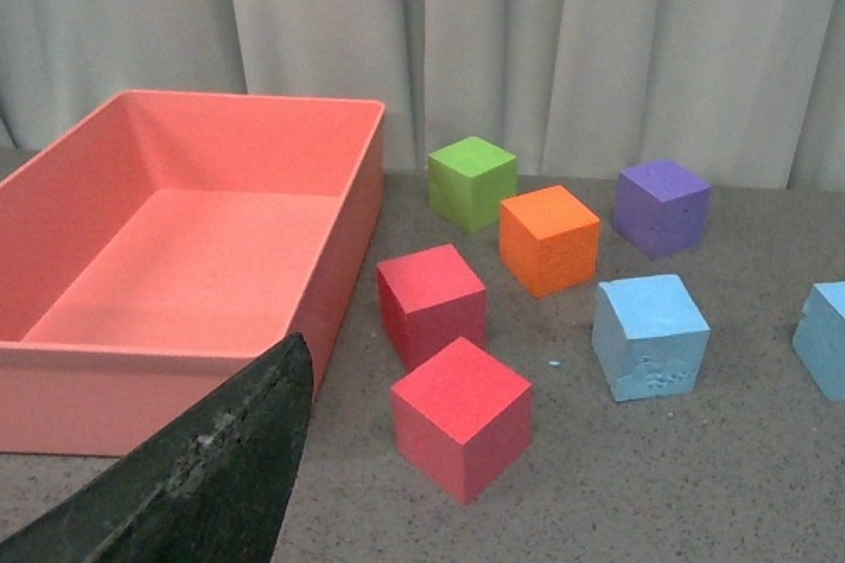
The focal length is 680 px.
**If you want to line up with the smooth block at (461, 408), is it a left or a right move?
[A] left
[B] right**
A

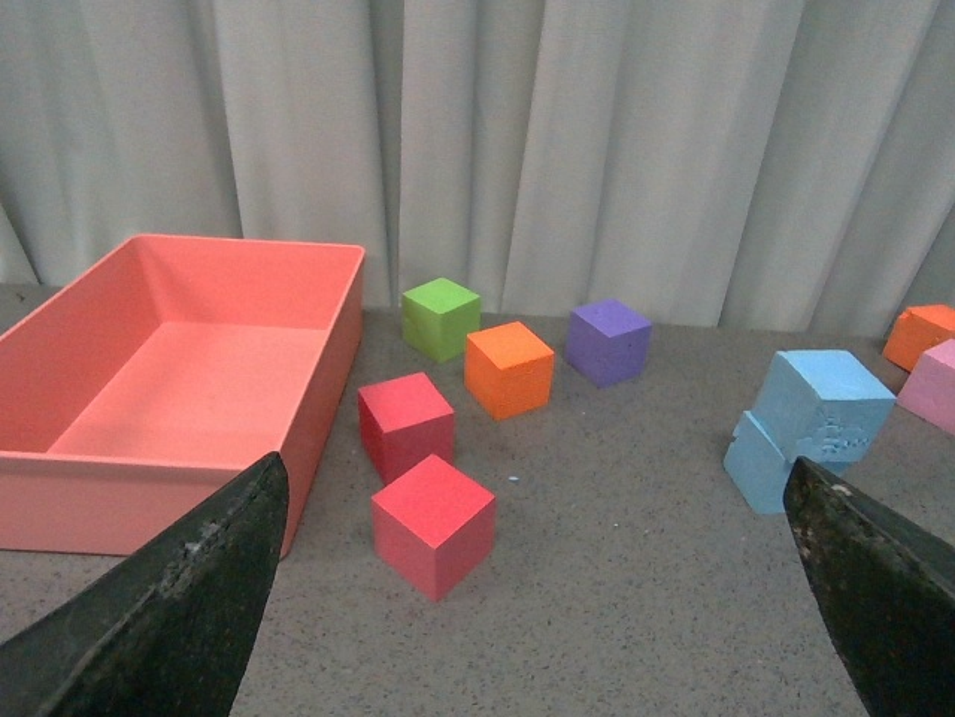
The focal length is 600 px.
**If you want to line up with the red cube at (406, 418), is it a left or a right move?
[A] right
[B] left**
B

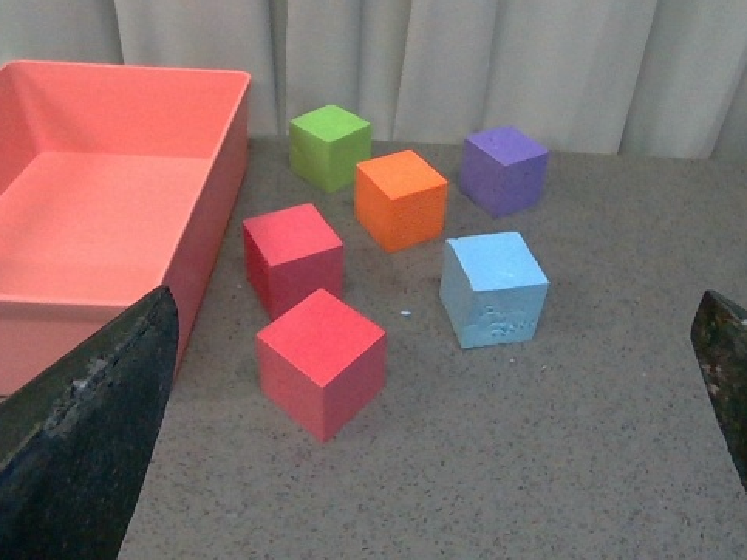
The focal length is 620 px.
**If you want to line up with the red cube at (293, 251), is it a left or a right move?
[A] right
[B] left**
B

